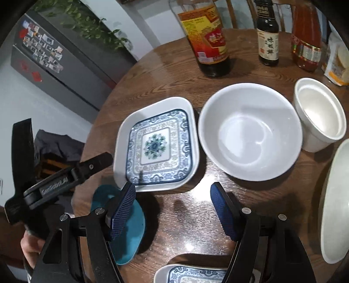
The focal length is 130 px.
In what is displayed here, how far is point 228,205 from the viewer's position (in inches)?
3.22

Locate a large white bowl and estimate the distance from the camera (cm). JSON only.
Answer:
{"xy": [250, 132], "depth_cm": 15.3}

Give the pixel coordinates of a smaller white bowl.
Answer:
[321, 115]

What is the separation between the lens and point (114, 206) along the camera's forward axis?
0.08 meters

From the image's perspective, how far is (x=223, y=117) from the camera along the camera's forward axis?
0.17 meters

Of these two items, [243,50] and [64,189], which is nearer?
[64,189]

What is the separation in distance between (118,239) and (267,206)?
228mm

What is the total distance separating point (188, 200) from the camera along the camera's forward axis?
163 millimetres

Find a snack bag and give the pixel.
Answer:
(337,63)

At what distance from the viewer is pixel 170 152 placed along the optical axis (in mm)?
194

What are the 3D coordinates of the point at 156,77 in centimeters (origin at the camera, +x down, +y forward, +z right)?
(-17.6, 29.4, -4.1)

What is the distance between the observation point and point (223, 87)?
7.95 inches

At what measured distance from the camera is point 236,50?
222mm

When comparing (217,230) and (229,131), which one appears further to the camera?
(229,131)

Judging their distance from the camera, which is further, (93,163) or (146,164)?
(146,164)

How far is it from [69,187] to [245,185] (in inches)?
7.55

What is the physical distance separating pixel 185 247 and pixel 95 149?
290 millimetres

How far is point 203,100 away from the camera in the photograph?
0.21 metres

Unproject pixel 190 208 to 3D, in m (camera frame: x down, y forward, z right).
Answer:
(0.075, 0.158, 0.022)

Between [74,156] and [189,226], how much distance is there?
33.15 inches
